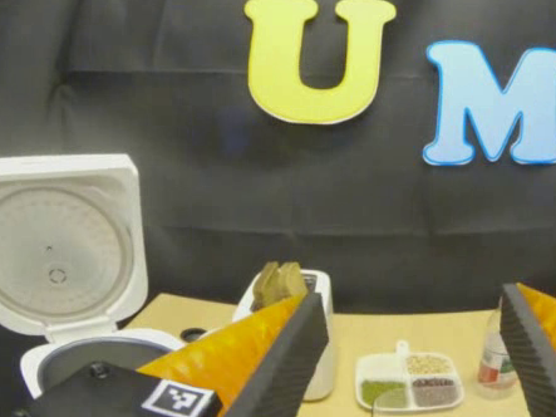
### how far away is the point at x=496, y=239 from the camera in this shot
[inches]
34.3 inches.

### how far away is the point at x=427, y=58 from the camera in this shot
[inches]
31.6 inches.

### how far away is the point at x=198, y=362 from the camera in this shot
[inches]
4.5 inches.

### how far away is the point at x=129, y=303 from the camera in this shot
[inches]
21.4 inches.

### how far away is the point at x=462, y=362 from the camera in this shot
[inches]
25.1 inches.

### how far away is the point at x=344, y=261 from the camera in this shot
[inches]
37.9 inches.

